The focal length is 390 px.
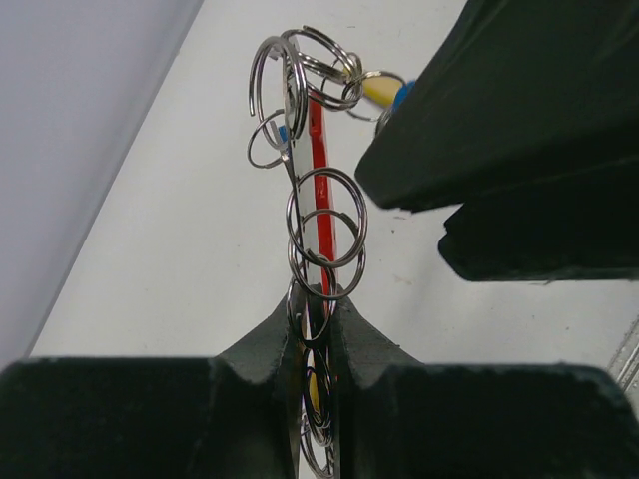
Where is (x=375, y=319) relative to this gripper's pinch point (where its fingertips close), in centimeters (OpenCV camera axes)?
(6.1, 6.6, 28.2)

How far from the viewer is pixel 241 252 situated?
52.1cm

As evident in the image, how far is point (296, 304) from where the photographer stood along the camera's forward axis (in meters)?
0.117

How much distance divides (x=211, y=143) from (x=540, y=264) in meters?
0.562

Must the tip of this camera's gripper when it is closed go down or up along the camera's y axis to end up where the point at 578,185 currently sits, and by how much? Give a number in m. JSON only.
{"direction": "up", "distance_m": 0.029}

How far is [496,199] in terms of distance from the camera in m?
0.081

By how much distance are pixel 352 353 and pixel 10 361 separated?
0.832 metres

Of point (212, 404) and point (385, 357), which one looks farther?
point (385, 357)

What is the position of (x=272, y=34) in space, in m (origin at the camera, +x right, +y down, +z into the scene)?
(-0.069, -0.300, 0.557)

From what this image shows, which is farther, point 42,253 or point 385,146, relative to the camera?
point 42,253

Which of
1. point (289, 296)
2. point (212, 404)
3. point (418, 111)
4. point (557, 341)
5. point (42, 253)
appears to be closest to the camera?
point (212, 404)

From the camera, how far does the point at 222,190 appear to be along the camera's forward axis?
55.1 centimetres

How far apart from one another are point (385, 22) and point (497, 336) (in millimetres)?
393

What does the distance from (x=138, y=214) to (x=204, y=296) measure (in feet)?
0.633

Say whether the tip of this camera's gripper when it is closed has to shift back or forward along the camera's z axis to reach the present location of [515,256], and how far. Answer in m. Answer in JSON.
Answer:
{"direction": "back", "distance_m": 0.075}

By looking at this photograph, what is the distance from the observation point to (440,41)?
45.0 cm

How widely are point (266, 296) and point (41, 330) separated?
46.6 cm

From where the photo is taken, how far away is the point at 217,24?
608mm

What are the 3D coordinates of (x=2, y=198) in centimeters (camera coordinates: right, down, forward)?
(-46.2, -6.6, 56.3)

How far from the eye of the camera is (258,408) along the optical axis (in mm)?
49

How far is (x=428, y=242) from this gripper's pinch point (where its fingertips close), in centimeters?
29.6

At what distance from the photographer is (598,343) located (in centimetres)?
34.5

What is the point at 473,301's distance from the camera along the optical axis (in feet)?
1.290

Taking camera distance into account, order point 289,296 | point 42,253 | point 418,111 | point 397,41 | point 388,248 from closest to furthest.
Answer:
point 418,111
point 289,296
point 388,248
point 397,41
point 42,253

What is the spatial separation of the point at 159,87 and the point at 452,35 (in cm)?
68.9

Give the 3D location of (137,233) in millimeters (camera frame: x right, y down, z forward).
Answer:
(-285, -16, 608)
